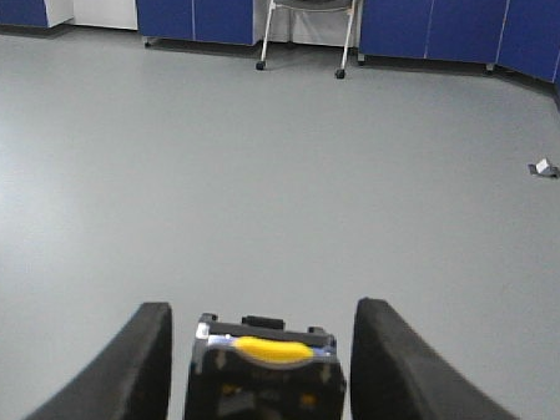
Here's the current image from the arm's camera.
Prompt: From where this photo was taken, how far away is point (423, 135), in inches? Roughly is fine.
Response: 113 inches

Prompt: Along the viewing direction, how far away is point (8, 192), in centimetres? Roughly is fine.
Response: 229 centimetres

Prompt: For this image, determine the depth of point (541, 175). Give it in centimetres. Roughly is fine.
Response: 253 centimetres

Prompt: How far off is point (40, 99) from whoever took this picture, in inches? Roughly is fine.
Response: 125 inches

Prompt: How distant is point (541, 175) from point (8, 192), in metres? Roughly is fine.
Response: 2.08 metres

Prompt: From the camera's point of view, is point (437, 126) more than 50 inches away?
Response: yes

